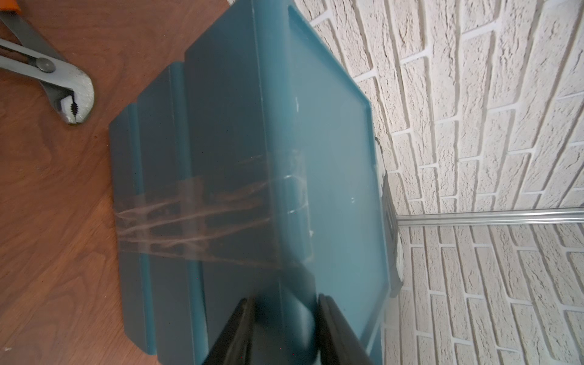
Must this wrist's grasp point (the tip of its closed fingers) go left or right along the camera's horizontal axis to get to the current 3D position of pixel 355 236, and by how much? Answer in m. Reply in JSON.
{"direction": "right", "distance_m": 0.057}

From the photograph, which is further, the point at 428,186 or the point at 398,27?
the point at 428,186

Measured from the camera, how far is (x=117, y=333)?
20.8cm

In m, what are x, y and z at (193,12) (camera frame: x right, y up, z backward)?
(-0.154, 0.259, -0.327)

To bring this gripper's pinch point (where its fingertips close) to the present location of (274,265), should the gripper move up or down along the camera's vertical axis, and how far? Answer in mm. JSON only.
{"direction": "up", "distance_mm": 21}

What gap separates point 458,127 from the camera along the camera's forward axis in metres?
0.523

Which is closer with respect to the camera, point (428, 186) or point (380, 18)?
point (380, 18)

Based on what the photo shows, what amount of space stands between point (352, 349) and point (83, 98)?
285 mm

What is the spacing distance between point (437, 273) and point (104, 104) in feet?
3.177

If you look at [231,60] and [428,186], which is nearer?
[231,60]

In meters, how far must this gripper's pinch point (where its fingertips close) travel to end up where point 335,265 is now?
0.059

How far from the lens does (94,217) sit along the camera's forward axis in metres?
0.204

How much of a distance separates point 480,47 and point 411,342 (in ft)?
2.498

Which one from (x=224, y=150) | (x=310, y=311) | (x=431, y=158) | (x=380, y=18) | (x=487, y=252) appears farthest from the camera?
(x=487, y=252)

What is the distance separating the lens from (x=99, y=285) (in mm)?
202

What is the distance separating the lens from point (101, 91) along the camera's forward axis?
8.69 inches

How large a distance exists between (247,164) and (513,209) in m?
1.018

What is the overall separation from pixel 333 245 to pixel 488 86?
21.49 inches

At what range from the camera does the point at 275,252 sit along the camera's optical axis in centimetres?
7.9

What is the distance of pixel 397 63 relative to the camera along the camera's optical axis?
0.441m

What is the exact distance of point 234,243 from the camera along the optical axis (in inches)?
3.76

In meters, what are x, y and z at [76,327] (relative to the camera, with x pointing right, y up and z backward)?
(-0.196, -0.123, -0.187)

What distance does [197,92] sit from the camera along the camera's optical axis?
0.366ft

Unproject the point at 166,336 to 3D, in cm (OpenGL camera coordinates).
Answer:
(-8.3, -9.6, -13.7)

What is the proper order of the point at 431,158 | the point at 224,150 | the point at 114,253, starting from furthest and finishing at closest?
the point at 431,158 → the point at 114,253 → the point at 224,150

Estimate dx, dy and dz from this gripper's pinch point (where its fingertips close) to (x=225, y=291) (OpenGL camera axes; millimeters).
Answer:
(-31, 2, -3)

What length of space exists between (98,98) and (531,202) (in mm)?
1106
